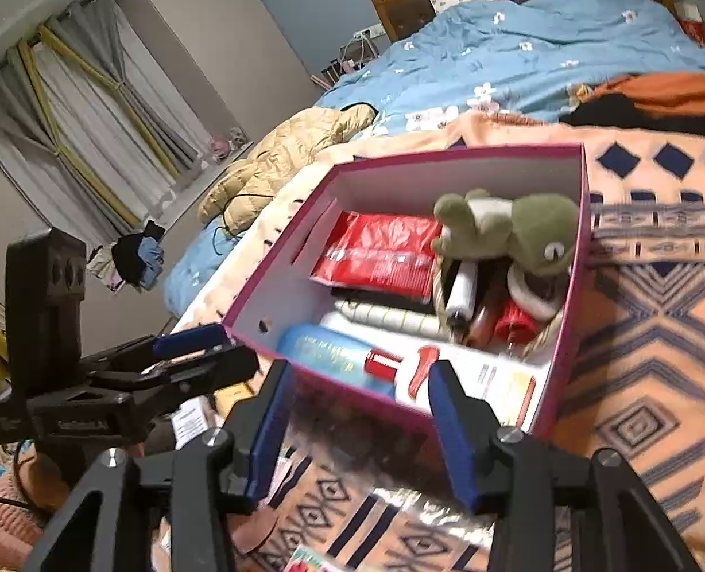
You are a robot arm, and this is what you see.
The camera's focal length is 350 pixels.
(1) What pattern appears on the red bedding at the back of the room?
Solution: The bedding is blue, with white flowers.
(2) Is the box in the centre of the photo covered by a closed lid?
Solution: No, the box is open at the top.
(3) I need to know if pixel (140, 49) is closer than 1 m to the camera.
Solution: nope
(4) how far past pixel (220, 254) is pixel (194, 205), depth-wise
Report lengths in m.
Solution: 1.15 m
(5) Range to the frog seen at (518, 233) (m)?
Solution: 0.25 m
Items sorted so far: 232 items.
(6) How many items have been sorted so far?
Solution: 232 items.
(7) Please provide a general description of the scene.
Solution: The photo shows a bedroom in which a box with a pink rim holds a plush toy, a red packet and various other items. The box rests on a patterned fabric, with bedding and clothing behind it and curtains at the left. Black gripper parts with blue pads are visible in the foreground.
